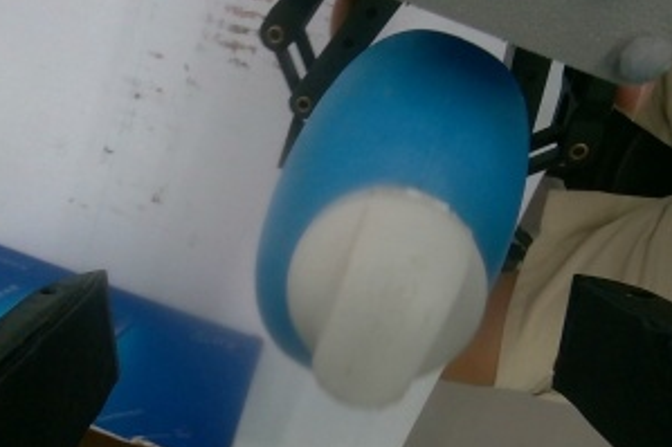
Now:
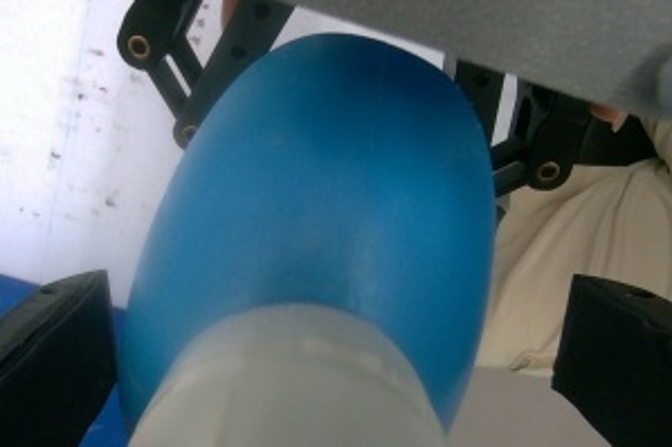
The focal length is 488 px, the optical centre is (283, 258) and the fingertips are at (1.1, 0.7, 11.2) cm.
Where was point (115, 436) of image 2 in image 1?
[157, 419]
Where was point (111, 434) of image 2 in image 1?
[151, 417]
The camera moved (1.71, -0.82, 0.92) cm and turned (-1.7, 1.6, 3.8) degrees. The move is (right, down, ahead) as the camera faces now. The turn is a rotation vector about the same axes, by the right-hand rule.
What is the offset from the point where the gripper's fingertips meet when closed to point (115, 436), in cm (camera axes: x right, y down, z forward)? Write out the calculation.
Match in image 1: (157, 419)
Lens distortion: small
Without the rotation = (157, 419) rotated by (1.7, -1.6, -3.8) degrees = (154, 413)
Parallax in x = 154 - 115 = 39 px
Pixels from centre = 154 - 283 = -129 px
Depth = (focal length * move right - pixels from centre * move ahead) / parallax = (488 * 1.71 - (-129) * 0.92) / 39 = (834.48 - (-118.68)) / 39 = 953.16 / 39 = 24.4 cm
Right of the camera = (x - centre x) * depth / focal length = (115 - 283) * 24.4 / 488 = -8.4 cm
Down from the camera = (y - centre y) * depth / focal length = (436 - 258) * 24.4 / 488 = 8.9 cm
Offset = (right, down, depth) - fingertips = (-8.4, 8.9, 24.4) - (1.1, 0.7, 11.2) = (-9.5, 8.2, 13.2) cm
Between the fingers? no
